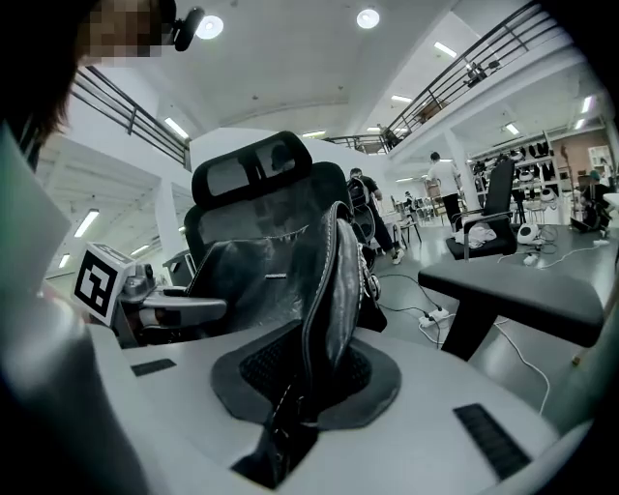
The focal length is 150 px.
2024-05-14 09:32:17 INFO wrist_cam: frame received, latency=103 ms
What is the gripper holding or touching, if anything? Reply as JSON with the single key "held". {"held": "black leather-like item with pale stitching"}
Which is further into the scene, the chair @ 254,174 or point 350,315? the chair @ 254,174
Give the depth of point 185,175 relative to the camera. No need to be exact. about 216 cm
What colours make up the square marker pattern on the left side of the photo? Black and white
How far back from the lens is point 177,275? No need to be exact. about 124 cm
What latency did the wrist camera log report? 103 ms
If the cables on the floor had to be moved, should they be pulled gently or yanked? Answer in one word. Gently
